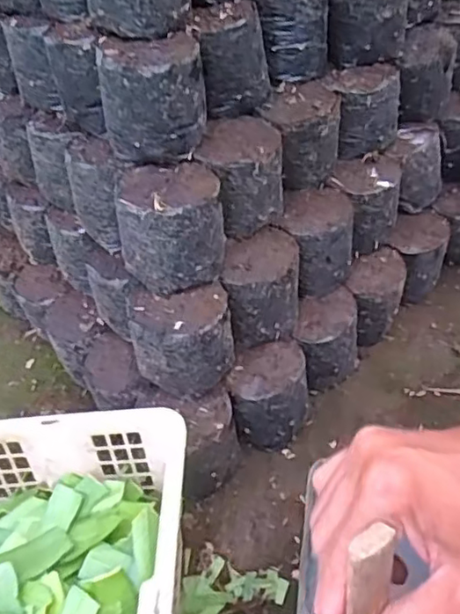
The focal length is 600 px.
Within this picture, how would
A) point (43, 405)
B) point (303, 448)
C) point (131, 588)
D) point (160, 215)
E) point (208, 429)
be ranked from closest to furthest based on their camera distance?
point (131, 588) < point (160, 215) < point (208, 429) < point (303, 448) < point (43, 405)

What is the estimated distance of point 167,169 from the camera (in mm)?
561

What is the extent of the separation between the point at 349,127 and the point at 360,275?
17.3 centimetres

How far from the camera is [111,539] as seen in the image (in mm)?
482

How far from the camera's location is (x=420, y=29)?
2.304 feet

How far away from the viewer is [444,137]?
737 mm

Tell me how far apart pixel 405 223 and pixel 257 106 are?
25.7cm

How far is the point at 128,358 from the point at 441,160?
466 millimetres

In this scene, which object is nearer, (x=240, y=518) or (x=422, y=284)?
(x=240, y=518)

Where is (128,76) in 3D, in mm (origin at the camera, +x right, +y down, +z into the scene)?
(-86, -197, 496)

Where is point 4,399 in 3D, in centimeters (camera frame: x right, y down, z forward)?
(-27.5, 11.2, 73.4)

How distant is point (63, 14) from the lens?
0.583 meters

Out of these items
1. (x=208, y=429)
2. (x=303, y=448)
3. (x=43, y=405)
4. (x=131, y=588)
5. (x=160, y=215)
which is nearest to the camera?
(x=131, y=588)

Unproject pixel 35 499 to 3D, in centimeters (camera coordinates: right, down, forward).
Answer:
(-16.8, 16.5, 52.5)

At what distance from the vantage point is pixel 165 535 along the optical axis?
1.425 feet

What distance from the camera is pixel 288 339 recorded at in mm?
639

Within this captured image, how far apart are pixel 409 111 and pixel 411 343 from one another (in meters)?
0.289

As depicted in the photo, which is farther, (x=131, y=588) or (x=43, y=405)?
(x=43, y=405)

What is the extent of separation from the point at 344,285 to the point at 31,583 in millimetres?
430

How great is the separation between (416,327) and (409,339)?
2.5cm

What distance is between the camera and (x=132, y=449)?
20.90 inches

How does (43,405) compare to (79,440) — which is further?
(43,405)

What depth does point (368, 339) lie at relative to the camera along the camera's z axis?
2.427 ft
